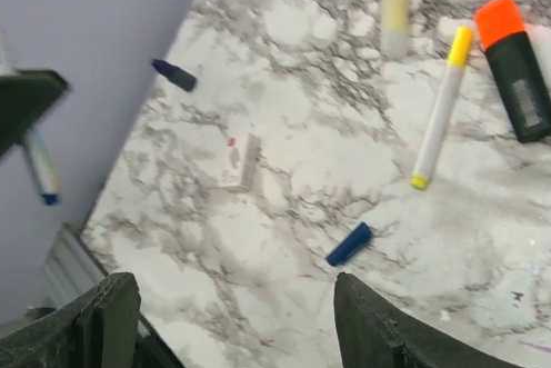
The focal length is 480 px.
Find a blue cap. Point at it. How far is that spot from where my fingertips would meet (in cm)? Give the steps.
Where the fingertips would meet: pixel (234, 284), depth ≈ 14.9 cm
Blue cap: pixel (348, 245), depth ≈ 37.0 cm
Ahead = object depth − fingertip depth = 37.0 − 14.9 = 22.1 cm
Right of the fingertips ≈ 7.9 cm
Down from the fingertips ≈ -0.2 cm
Total distance = √(ahead² + right² + down²) = √(22.1² + 7.9² + (-0.2)²) = 23.5 cm
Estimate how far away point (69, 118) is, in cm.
65.3
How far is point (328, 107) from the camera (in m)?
0.43
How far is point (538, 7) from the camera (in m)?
0.33
